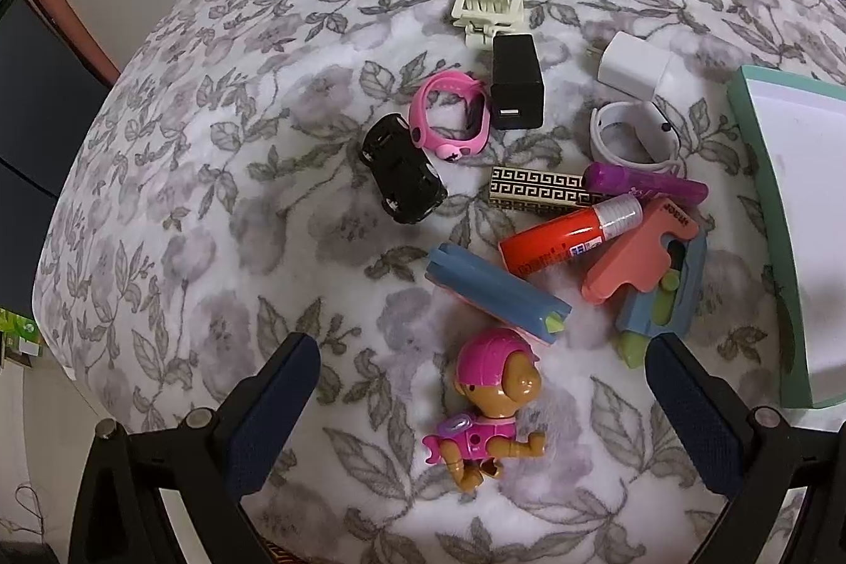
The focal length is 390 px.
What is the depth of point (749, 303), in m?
0.18
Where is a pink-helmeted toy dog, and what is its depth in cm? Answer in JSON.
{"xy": [498, 375], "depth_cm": 15.3}
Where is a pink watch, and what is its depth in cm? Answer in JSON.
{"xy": [452, 82], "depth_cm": 22.7}
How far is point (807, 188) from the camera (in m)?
0.20
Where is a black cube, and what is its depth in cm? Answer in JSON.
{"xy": [515, 90], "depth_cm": 20.8}
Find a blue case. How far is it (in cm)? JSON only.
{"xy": [470, 276], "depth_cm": 16.8}
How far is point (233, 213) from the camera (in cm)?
23.9
